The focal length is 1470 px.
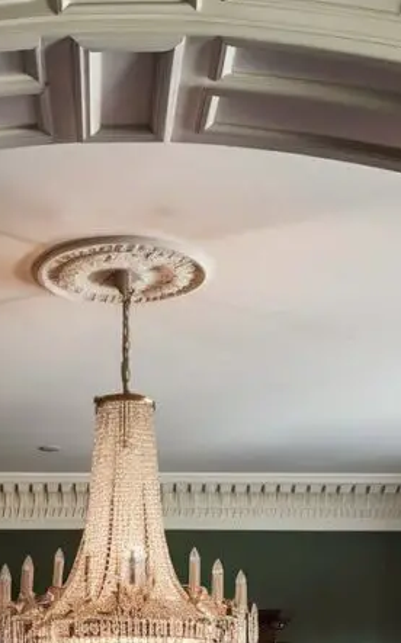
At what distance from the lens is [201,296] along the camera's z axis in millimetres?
4434

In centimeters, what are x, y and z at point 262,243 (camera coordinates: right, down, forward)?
(16, -21, 397)

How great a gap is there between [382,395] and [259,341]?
0.99 meters

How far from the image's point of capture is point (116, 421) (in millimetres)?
4503

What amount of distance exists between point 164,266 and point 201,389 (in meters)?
1.57

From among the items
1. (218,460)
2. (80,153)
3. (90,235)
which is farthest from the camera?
(218,460)

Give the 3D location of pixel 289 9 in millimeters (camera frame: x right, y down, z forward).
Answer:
(113, -398, 1938)

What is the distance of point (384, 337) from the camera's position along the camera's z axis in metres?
4.94

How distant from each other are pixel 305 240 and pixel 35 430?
8.72ft

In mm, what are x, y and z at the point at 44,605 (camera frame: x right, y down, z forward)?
(-497, 906, 4612)

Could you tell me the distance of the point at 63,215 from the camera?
377cm

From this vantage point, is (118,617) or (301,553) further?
(301,553)

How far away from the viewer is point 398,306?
4585 mm

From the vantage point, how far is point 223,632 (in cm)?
461

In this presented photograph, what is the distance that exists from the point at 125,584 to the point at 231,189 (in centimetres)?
144

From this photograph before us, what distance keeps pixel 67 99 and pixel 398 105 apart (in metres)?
0.46

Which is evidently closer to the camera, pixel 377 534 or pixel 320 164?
pixel 320 164

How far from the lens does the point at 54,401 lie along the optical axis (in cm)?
580

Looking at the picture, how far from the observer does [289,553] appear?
755 centimetres

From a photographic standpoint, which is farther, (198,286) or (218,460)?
(218,460)

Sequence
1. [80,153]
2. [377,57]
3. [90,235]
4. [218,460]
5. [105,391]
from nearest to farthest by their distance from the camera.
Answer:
[377,57] → [80,153] → [90,235] → [105,391] → [218,460]

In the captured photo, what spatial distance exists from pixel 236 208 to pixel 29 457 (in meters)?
3.48

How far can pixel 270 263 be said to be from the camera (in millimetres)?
4142
